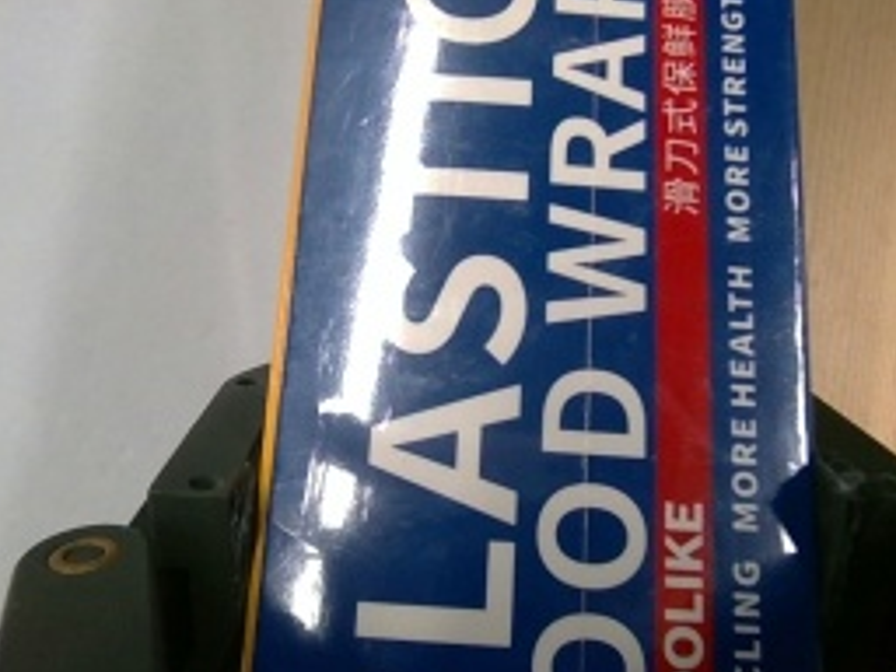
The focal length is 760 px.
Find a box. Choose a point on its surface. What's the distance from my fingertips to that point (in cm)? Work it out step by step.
Where the fingertips would meet: pixel (495, 420), depth ≈ 11.2 cm
Box: pixel (537, 621), depth ≈ 7.1 cm
Forward = object depth - fingertip depth = 7.1 - 11.2 = -4.1 cm
Right of the fingertips ≈ 0.0 cm
Down from the fingertips ≈ 1.8 cm
Straight-line distance = sqrt(forward^2 + right^2 + down^2) = sqrt((-4.1)^2 + 0.0^2 + 1.8^2) = 4.5 cm
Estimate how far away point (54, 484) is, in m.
0.17
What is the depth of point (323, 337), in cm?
7.9
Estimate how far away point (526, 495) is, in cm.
7.4
